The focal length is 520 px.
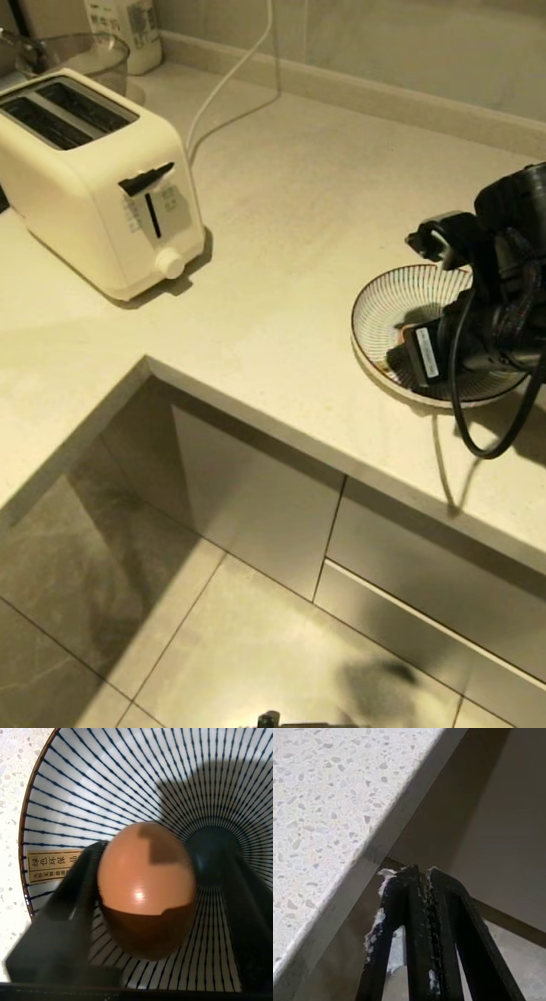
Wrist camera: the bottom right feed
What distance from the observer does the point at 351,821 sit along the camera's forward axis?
0.756 feet

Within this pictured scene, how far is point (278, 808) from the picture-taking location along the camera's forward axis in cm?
23.2

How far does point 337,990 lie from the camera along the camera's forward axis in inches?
40.98

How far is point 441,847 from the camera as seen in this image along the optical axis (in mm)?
977

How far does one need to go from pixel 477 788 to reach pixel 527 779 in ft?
0.298

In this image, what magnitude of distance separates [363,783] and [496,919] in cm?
93.9

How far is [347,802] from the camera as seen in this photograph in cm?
23.5

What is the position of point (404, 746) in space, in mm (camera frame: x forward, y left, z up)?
(253, 3, 56)

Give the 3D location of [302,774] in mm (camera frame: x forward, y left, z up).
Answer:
(242, 50, 42)

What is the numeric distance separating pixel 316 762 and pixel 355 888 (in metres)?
0.063

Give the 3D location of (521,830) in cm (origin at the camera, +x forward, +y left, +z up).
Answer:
(82.0, -17.1, 5.2)

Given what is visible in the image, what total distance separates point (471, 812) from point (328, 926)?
2.117 feet

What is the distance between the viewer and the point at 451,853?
0.983 meters

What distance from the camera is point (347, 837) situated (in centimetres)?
22.6

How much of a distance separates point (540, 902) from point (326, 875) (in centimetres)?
79.2

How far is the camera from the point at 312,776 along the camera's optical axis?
24.2 cm

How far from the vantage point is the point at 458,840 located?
92.8 cm
